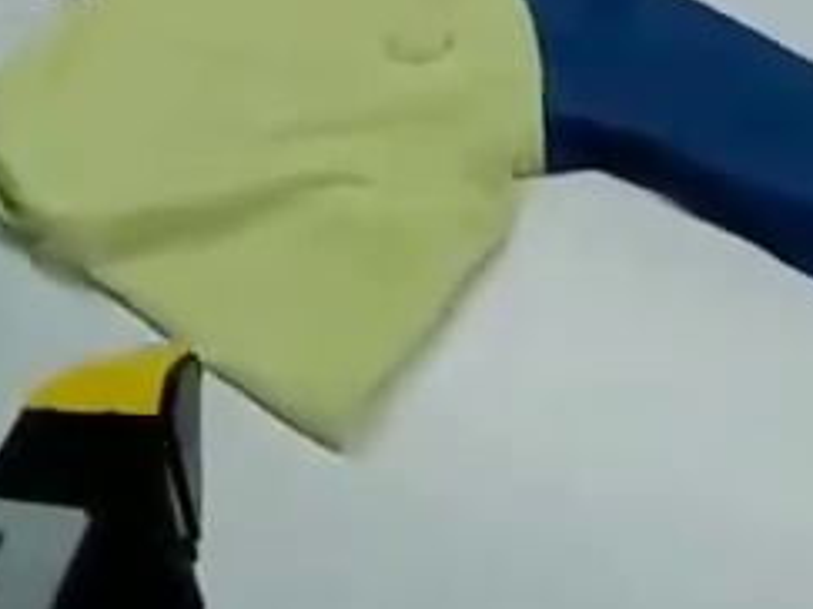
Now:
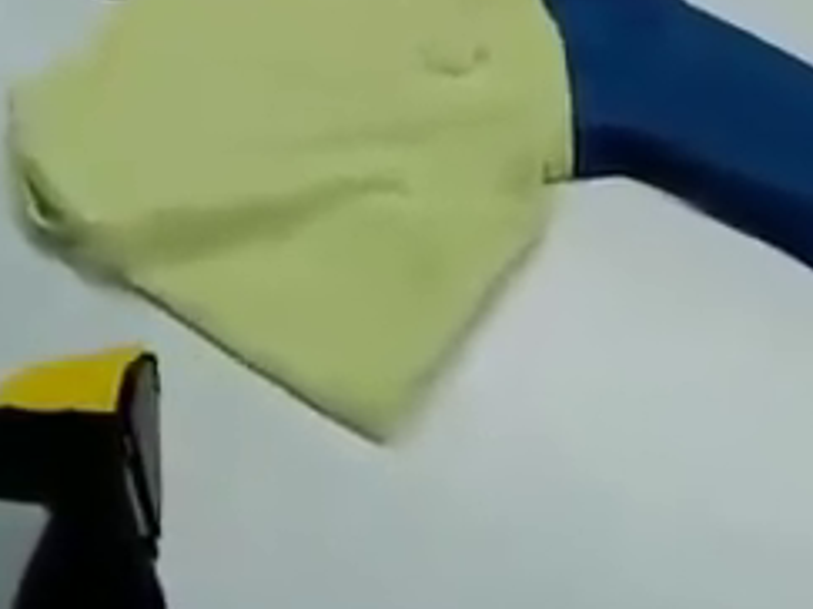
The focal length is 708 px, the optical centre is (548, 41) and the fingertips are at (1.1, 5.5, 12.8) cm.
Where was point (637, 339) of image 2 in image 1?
[607, 342]
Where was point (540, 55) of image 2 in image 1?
[512, 41]
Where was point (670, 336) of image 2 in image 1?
[642, 338]
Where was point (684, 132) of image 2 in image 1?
[660, 123]
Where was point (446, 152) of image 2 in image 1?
[413, 144]
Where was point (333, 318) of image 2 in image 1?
[294, 318]
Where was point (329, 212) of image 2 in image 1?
[292, 207]
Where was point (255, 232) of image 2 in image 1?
[217, 227]
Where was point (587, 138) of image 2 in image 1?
[558, 130]
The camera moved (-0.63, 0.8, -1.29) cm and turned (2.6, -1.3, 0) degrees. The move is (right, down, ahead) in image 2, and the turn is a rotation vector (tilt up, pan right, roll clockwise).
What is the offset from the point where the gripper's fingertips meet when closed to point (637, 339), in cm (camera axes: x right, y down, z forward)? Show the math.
In image 1: (607, 342)
Lens distortion: large, but it mostly cancels out here
Without the rotation = (607, 342) rotated by (-2.6, 1.3, 0) degrees = (625, 381)
Parallax in y = 381 − 339 = 42 px
Pixels from centre = 381 − 41 = 340 px
Depth = (focal length × move down − pixels from centre × move ahead) ÷ parallax = (708 × 0.8 − 340 × (-1.29)) ÷ 42 = (566.4 − (-438.6)) ÷ 42 = 1005 ÷ 42 = 23.9 cm
Right of the camera ≈ 3.2 cm
Down from the camera ≈ 10.8 cm
Offset = (right, down, depth) − fingertips = (3.2, 10.8, 23.9) − (1.1, 5.5, 12.8) = (2.1, 5.3, 11.1) cm
Is that point where the fingertips would close? no
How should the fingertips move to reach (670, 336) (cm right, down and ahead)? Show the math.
In image 1: (642, 338)
Lens distortion: large, but it mostly cancels out here
Without the rotation = (642, 338) rotated by (-2.6, 1.3, 0) degrees = (661, 378)
Parallax in y = 378 − 336 = 42 px
Pixels from centre = 378 − 41 = 337 px
Depth = (focal length × move down − pixels from centre × move ahead) ÷ parallax = (708 × 0.8 − 337 × (-1.29)) ÷ 42 = (566.4 − (-434.73)) ÷ 42 = 1001.13 ÷ 42 = 23.8 cm
Right of the camera ≈ 4.4 cm
Down from the camera ≈ 10.7 cm
Offset = (right, down, depth) − fingertips = (4.4, 10.7, 23.8) − (1.1, 5.5, 12.8) = (3.3, 5.2, 11.0) cm
Is that point where the fingertips would close? no
